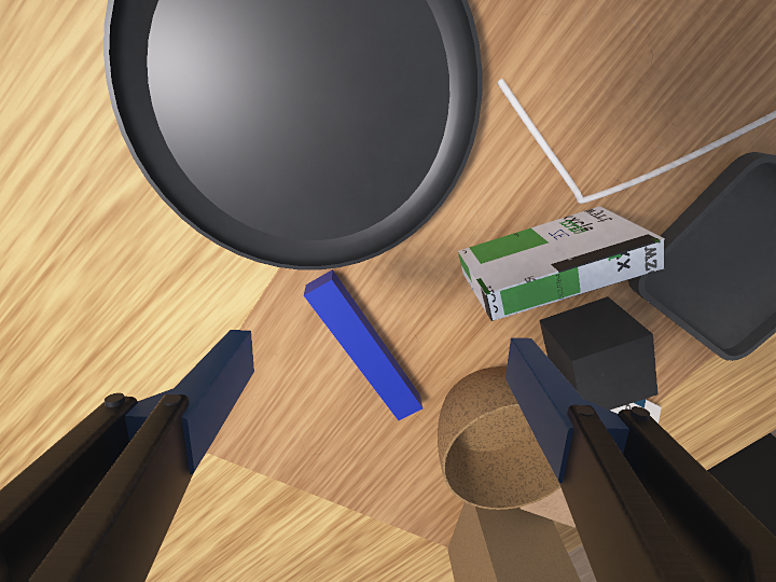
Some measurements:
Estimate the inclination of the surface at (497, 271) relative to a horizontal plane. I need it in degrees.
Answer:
90
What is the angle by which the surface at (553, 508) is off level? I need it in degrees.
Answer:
0
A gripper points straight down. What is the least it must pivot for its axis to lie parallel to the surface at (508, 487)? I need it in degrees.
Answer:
4
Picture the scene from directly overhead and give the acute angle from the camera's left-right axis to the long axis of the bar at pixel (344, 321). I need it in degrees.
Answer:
60
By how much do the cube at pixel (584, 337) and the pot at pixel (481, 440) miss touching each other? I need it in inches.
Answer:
0.2
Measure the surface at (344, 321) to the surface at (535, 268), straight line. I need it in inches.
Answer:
5.2
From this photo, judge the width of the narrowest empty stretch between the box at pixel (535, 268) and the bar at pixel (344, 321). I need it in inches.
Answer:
3.1
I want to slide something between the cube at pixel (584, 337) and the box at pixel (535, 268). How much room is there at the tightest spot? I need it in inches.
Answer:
2.2
